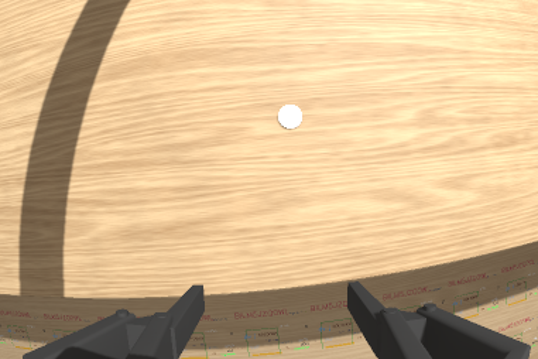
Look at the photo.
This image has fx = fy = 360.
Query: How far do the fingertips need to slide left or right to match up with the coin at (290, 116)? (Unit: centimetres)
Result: Right: 1.6 cm
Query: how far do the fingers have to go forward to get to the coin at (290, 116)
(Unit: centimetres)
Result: 20.3 cm
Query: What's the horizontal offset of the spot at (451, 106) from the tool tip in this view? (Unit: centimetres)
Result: Right: 20.4 cm
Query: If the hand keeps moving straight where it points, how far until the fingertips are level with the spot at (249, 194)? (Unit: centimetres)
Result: 20.4 cm
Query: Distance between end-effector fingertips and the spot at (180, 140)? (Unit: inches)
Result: 9.7 in
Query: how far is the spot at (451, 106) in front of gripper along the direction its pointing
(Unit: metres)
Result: 0.209 m
